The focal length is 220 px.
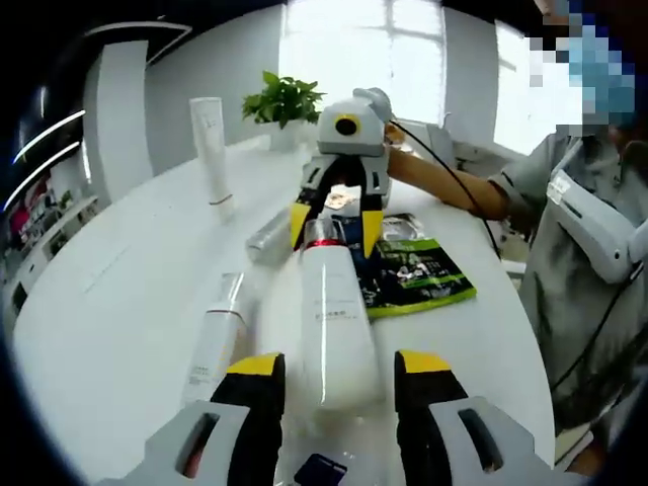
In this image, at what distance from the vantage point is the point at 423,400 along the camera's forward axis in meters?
0.061

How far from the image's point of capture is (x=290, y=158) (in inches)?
25.13

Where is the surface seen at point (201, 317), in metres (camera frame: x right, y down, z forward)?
(-0.114, 0.053, 0.156)

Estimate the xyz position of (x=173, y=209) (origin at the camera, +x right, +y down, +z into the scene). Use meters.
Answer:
(-0.336, -0.099, 0.352)

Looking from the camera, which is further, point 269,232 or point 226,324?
point 269,232

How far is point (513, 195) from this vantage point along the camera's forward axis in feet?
0.871

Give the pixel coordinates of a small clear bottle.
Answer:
(268,238)

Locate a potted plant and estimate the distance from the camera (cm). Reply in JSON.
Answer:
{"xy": [284, 101], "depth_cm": 69.3}

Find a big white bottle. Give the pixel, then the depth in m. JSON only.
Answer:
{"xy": [332, 313], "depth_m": 0.119}

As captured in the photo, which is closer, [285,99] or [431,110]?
[285,99]

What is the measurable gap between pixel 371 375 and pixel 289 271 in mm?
136

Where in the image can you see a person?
(555, 294)

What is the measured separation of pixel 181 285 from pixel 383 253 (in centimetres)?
21.7

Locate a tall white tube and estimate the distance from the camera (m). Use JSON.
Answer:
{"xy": [211, 152], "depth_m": 0.228}

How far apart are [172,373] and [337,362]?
0.427ft

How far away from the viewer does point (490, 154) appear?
1.593 m

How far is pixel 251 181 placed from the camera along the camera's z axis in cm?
44.7

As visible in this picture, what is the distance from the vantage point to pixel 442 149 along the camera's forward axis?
108.6 centimetres

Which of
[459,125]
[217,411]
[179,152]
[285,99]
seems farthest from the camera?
[179,152]

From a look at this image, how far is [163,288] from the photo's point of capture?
0.587 ft

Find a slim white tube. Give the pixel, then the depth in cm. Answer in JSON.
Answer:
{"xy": [216, 339], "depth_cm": 11.0}

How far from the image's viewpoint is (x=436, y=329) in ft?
0.493

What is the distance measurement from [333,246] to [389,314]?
70 millimetres
